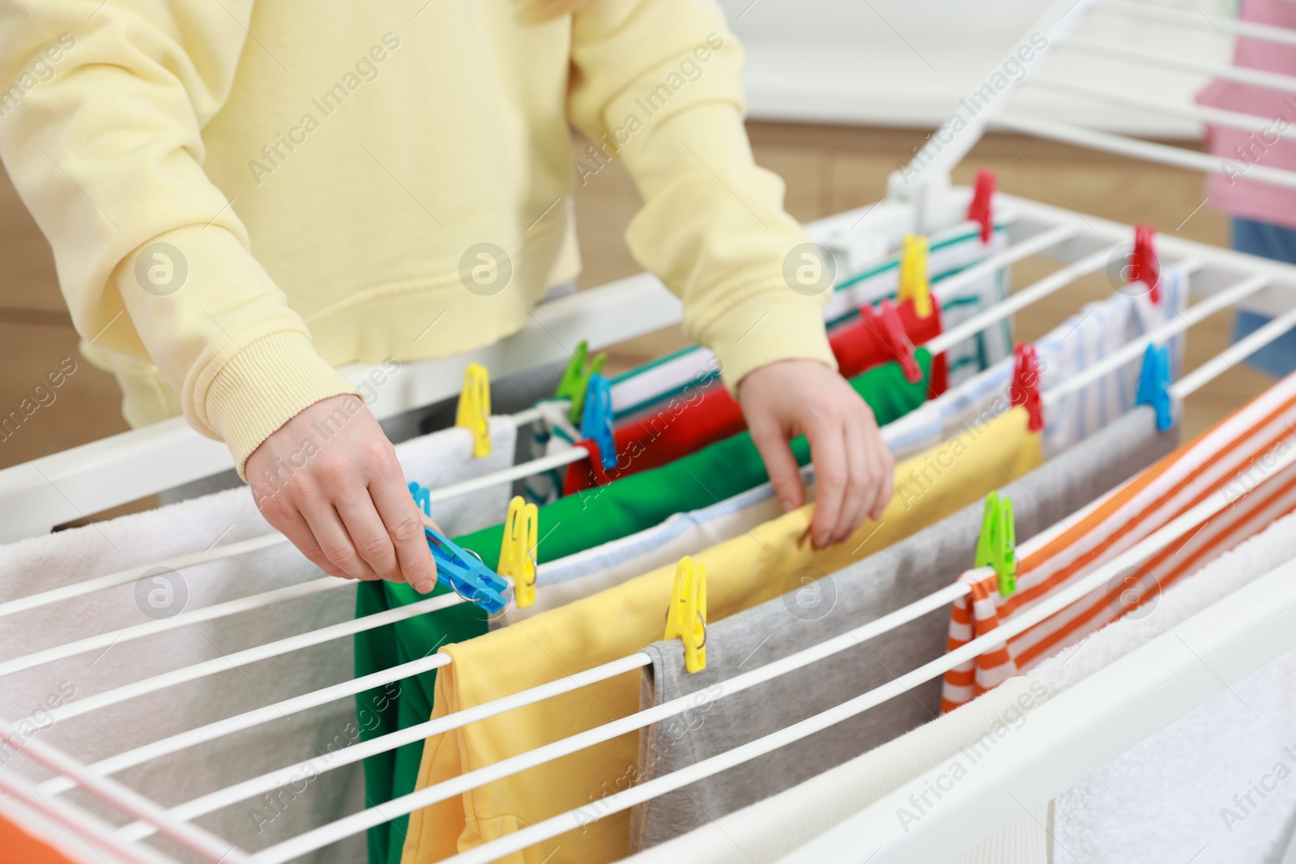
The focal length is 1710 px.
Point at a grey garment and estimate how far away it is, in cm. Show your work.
Position in the image: (852, 665)
Endpoints: (630, 832), (1151, 420)
Size in pixels = √((1151 − 630)² + (832 − 420)²) = 664 px
Actual size ≈ 38.8 cm
Depth = focal length × actual size / size in pixels = 1710 × 38.8 / 664 = 99.9 cm
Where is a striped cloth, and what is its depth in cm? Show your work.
Position in the image: (839, 317)
Endpoints: (531, 442), (1006, 278)
Size in pixels = √((1006 − 531)² + (442 − 278)²) = 503 px
Actual size ≈ 37.5 cm
Depth = focal length × actual size / size in pixels = 1710 × 37.5 / 503 = 127.5 cm
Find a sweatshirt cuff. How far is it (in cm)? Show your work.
Position in the image: (267, 390)
Endpoints: (214, 429), (317, 355)
Size in pixels = √((317 − 214)² + (429 − 355)²) = 127 px
Actual size ≈ 6.8 cm
Depth = focal length × actual size / size in pixels = 1710 × 6.8 / 127 = 91.6 cm
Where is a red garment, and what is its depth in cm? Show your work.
Position in the image: (726, 410)
Endpoints: (563, 486), (939, 323)
Size in pixels = √((939 − 563)² + (486 − 323)²) = 410 px
Actual size ≈ 27.0 cm
Depth = focal length × actual size / size in pixels = 1710 × 27.0 / 410 = 112.6 cm
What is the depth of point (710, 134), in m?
1.161
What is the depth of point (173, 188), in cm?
93.4
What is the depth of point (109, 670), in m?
0.968
